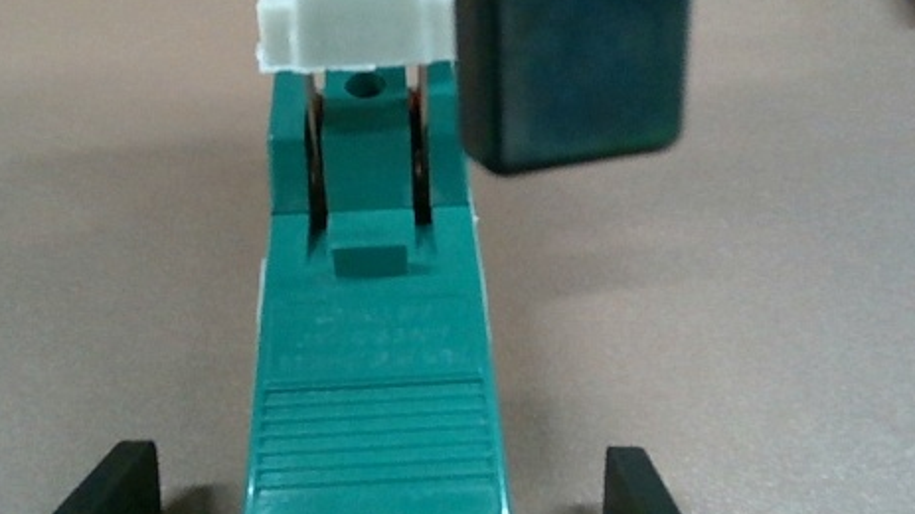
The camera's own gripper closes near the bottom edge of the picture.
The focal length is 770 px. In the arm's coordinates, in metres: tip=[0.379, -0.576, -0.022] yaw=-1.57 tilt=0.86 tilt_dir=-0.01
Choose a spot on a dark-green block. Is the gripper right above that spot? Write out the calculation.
Dark-green block: at (376, 390)
Spot straight below the gripper: (381, 491)
Error right in the image ≈ 0.001 m
Error up in the image ≈ 0.001 m
Image right, in the arm's axes = (cos(yaw), sin(yaw)) = (cos(-1.57), sin(-1.57)) = (0.001, -1.000)
Image up, in the arm's axes = (-sin(yaw), cos(yaw)) = (1.000, 0.001)
Move = error right * image right + error up * image up = 0.001 * (0.001, -1.000) + 0.001 * (1.000, 0.001) = (0.001, -0.001) m
Target = tip + move = (0.379, -0.576) + (0.001, -0.001) = (0.380, -0.577) m
Distance to move = sqrt(0.001^2 + (-0.001)^2) = 0.001 m
Lined up (within 0.02 m)? 0.001 < 0.02, so yes
